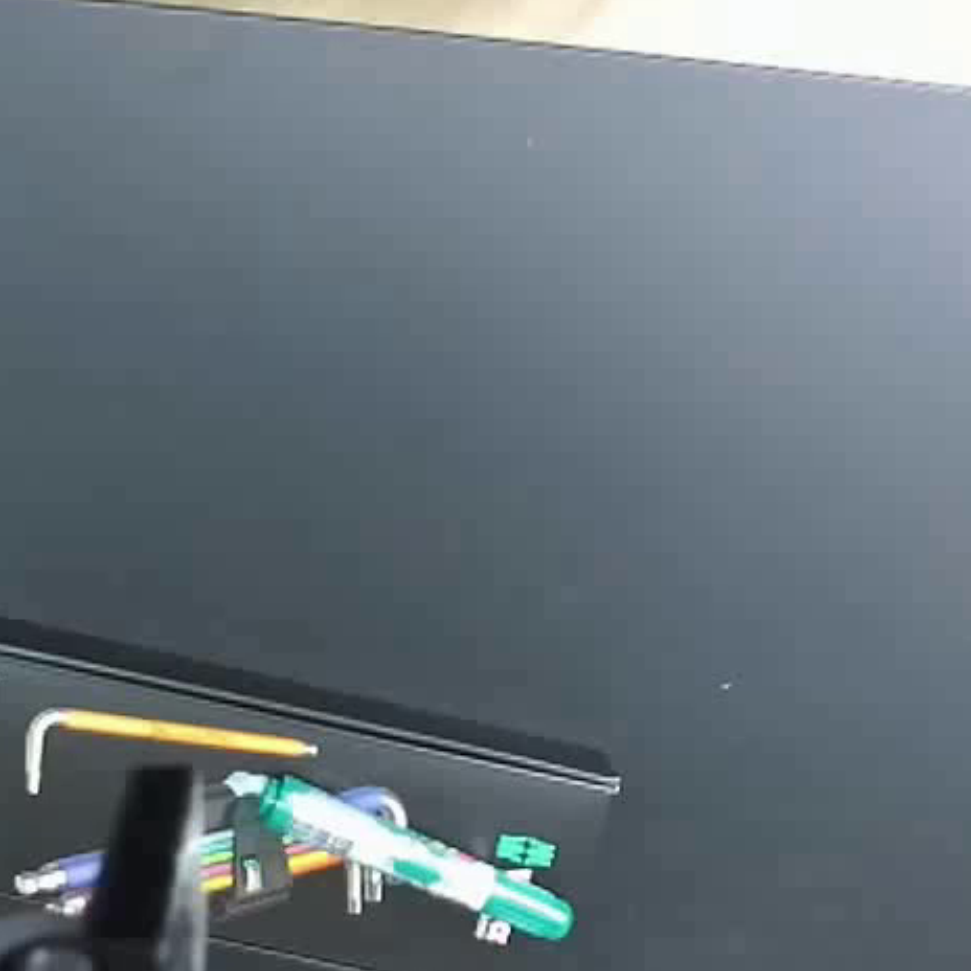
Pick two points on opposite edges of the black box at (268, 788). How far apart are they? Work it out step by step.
Actual size ≈ 9.9 cm
Edges: (233, 945), (291, 686)
Size in pixels = sqrt((291 - 233)^2 + (945 - 686)^2) = 265 px
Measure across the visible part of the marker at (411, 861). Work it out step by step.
Actual size ≈ 13.2 cm
Edges: (226, 780), (567, 929)
Size in pixels = sqrt((567 - 226)^2 + (929 - 780)^2) = 372 px
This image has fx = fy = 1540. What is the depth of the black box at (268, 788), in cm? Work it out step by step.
Depth = focal length * actual size / size in pixels = 1540 * 9.9 / 265 = 57.5 cm
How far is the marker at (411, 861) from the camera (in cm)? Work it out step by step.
Depth = focal length * actual size / size in pixels = 1540 * 13.2 / 372 = 54.6 cm
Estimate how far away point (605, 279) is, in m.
0.527
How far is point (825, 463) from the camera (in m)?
0.545
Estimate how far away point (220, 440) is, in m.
0.544
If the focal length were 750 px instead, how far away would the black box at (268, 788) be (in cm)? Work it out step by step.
Depth = focal length * actual size / size in pixels = 750 * 9.9 / 265 = 28.0 cm
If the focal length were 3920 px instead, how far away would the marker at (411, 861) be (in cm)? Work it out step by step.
Depth = focal length * actual size / size in pixels = 3920 * 13.2 / 372 = 139.1 cm
